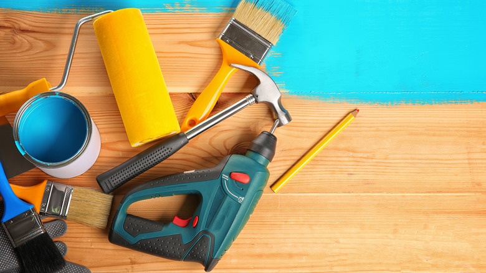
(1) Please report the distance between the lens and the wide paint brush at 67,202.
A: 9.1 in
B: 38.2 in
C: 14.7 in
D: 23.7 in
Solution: D
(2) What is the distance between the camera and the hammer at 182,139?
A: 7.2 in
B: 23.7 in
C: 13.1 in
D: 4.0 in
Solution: B
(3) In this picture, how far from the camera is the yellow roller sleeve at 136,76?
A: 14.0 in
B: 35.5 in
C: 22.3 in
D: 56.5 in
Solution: C
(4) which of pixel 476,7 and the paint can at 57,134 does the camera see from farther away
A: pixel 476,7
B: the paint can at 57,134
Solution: A
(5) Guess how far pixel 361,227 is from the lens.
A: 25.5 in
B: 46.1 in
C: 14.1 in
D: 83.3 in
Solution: A
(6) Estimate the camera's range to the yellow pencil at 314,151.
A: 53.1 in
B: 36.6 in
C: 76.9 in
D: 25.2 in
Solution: D
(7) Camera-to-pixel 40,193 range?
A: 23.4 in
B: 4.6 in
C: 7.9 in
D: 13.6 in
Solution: A
